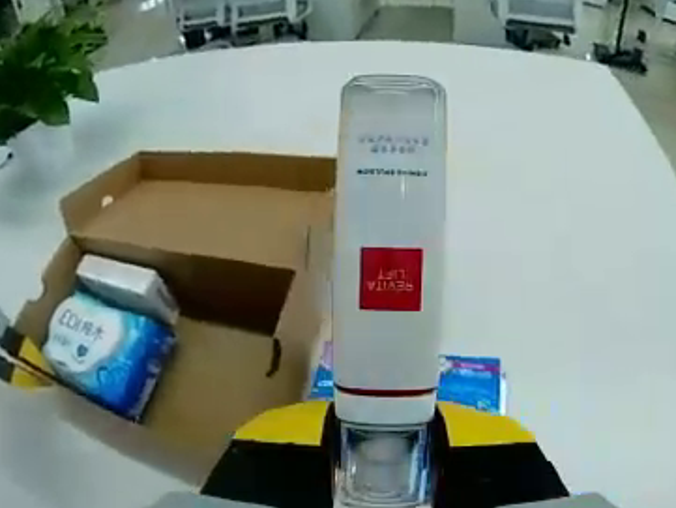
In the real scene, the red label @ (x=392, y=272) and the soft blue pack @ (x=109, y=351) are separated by 32.0 cm, point to point.
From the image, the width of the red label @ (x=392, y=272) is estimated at 1.4 cm.
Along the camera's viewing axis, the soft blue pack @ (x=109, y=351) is 28.4 cm out.
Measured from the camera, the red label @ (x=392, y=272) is 9.5 cm away.
